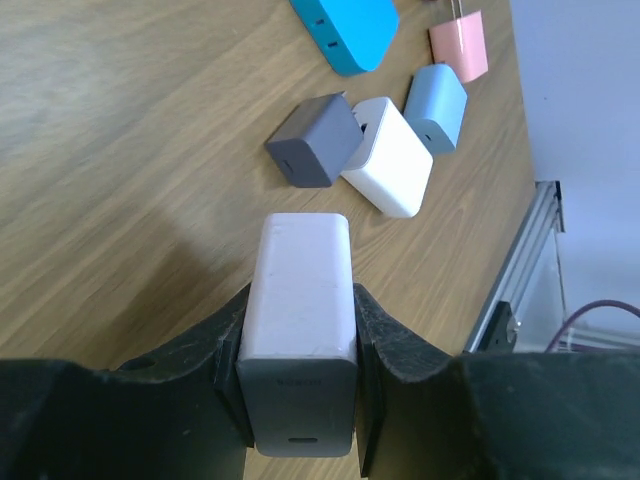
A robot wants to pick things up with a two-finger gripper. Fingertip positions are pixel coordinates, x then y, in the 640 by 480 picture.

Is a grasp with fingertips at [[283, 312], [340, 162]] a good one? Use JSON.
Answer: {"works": false, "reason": "slips"}

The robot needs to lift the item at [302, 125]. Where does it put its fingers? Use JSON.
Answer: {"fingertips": [[284, 232], [344, 91]]}

